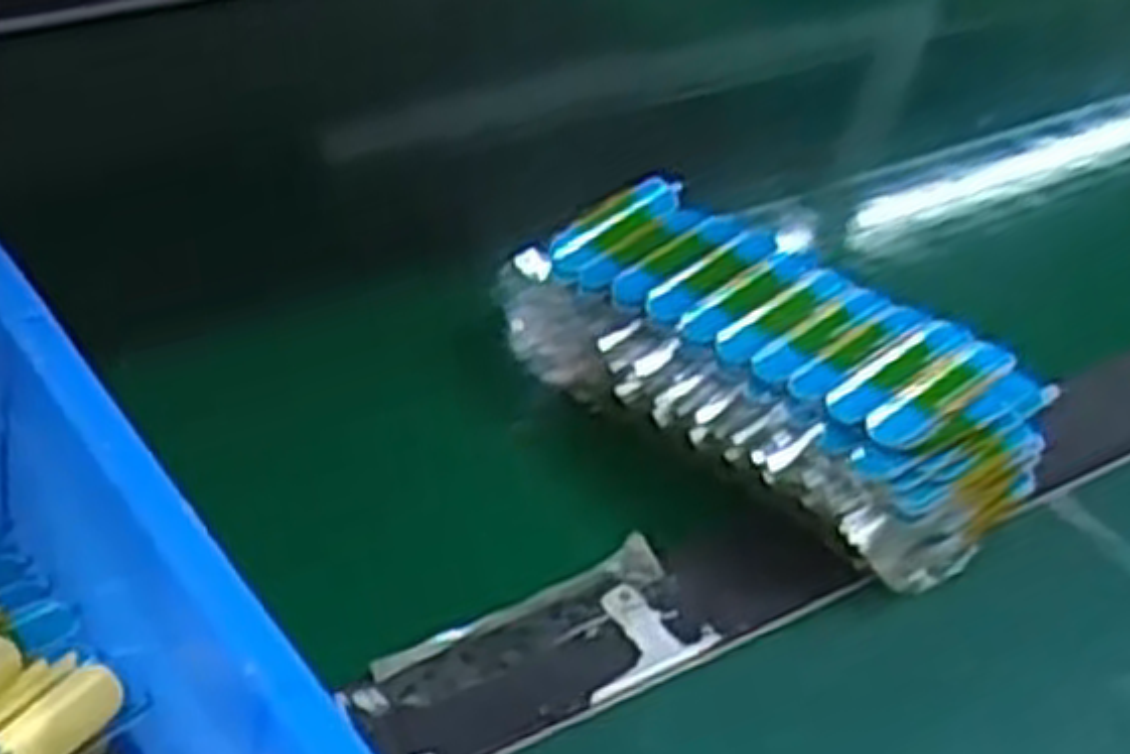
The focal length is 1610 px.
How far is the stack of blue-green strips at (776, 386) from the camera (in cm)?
54.7
